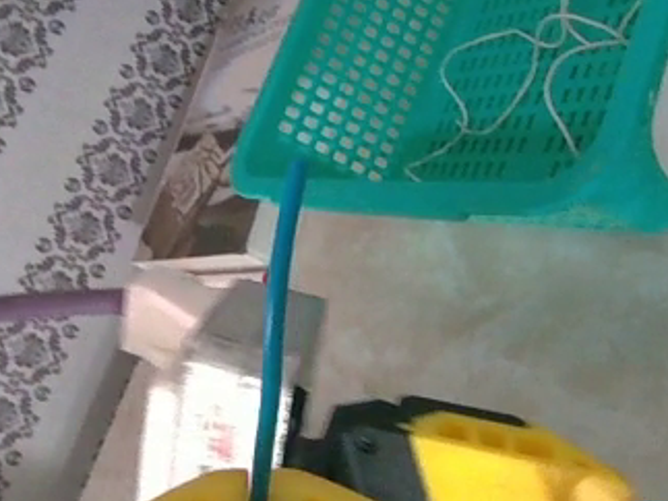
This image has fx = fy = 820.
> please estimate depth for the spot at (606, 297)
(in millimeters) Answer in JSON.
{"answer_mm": 394}
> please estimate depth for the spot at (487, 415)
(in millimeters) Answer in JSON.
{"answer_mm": 262}
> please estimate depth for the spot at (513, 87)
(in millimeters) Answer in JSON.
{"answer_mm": 487}
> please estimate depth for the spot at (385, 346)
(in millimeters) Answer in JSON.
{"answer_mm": 483}
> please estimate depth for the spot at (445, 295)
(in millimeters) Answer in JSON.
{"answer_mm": 467}
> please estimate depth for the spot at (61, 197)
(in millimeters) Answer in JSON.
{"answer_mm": 708}
